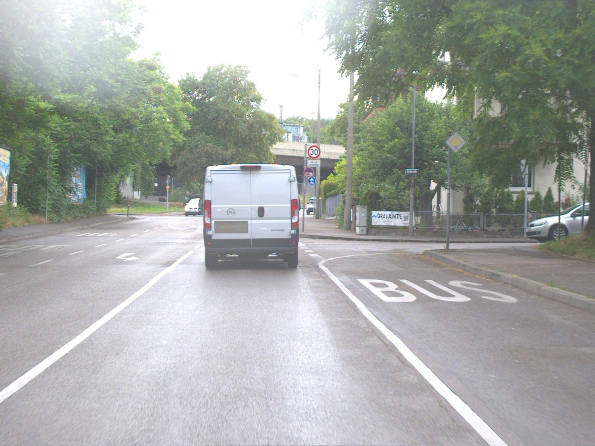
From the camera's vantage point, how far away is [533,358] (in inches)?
493

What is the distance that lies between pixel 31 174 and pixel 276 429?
171 feet

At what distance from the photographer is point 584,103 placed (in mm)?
33796

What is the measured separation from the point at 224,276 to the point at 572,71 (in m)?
9.25

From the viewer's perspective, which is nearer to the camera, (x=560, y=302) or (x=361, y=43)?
(x=560, y=302)

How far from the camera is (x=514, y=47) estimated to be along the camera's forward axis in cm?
2783

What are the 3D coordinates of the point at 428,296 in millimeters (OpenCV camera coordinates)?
(2050, 1134, 19898)

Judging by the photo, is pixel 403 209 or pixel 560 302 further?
pixel 403 209

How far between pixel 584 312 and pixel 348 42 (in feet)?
57.3

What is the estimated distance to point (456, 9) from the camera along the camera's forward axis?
34.9m

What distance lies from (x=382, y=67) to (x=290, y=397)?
81.4 ft

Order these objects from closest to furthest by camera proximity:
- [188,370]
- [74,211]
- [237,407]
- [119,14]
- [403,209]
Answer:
[237,407]
[188,370]
[119,14]
[403,209]
[74,211]

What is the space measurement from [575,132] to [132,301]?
58.9 ft

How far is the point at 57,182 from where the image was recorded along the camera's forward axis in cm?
6003

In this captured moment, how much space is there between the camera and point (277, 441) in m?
8.07

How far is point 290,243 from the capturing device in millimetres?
26192

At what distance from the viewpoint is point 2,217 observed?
1875 inches

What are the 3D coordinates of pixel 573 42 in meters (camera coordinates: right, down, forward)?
(6.05, -3.94, 27.94)

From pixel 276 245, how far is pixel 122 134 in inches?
1727

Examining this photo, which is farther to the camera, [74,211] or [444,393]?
[74,211]

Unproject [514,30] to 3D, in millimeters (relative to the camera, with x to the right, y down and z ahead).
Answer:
(4698, -4153, 27635)

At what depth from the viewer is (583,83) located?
28.0 metres

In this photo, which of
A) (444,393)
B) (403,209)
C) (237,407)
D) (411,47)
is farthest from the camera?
(403,209)
